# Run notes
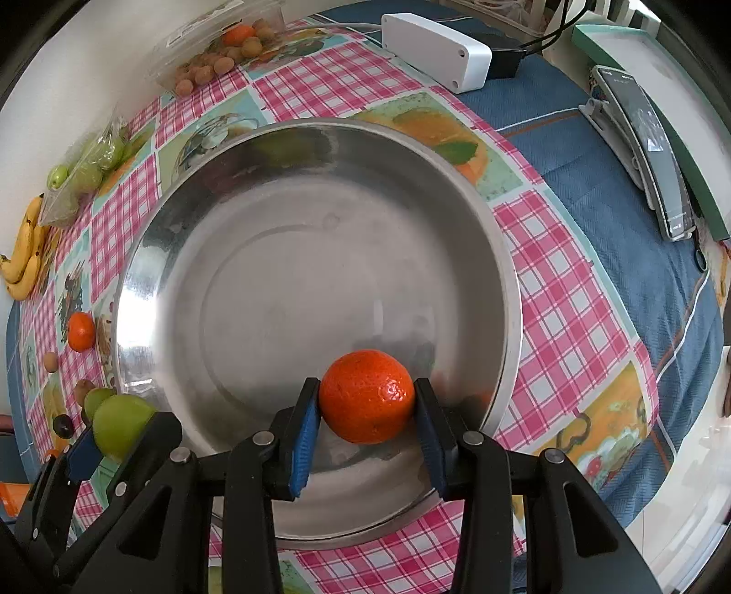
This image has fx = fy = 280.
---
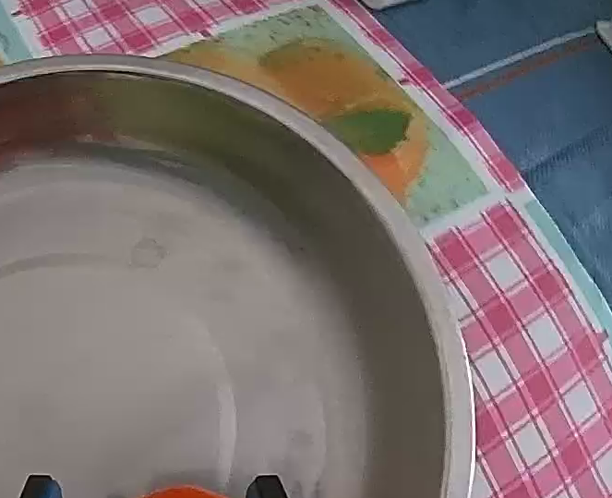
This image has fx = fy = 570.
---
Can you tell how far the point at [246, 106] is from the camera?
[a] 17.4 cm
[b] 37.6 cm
[a] 17.4 cm

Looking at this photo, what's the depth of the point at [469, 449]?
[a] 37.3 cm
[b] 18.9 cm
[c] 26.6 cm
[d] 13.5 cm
[d] 13.5 cm

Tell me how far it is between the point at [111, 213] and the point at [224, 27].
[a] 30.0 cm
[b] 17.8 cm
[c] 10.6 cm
[c] 10.6 cm

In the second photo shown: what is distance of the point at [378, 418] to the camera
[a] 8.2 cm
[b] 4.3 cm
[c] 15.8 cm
[c] 15.8 cm

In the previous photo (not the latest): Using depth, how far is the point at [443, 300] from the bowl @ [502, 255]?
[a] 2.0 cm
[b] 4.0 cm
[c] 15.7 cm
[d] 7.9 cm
[b] 4.0 cm

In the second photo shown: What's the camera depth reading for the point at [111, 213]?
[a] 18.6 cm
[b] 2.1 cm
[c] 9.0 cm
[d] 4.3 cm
[a] 18.6 cm

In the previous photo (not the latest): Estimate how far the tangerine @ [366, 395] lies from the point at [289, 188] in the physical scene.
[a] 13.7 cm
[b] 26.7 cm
[a] 13.7 cm

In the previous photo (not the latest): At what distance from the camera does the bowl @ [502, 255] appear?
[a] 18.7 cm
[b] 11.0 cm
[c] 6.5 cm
[b] 11.0 cm

